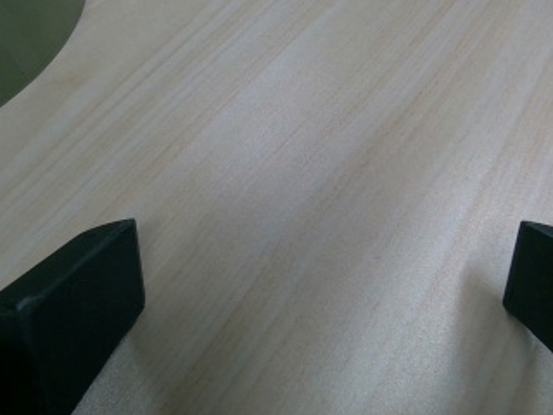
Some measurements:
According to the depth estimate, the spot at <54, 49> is 13.7 cm from the camera.
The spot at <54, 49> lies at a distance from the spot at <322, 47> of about 9.7 cm.
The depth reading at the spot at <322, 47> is 13.7 cm.
